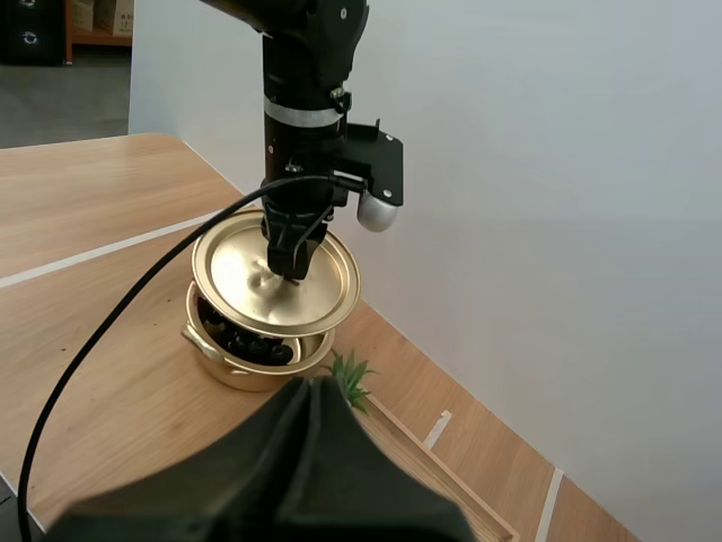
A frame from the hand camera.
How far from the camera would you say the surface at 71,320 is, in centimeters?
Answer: Estimated at 45.6 centimeters.
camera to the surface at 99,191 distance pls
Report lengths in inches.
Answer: It's 23.7 inches away.
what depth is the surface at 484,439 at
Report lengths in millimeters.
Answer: About 579 millimeters from the camera.
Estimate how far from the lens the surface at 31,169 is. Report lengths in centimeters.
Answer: About 57.8 centimeters from the camera.
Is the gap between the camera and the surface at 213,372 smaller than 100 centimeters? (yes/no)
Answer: yes
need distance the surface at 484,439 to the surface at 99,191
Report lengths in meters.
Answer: Approximately 0.626 meters.
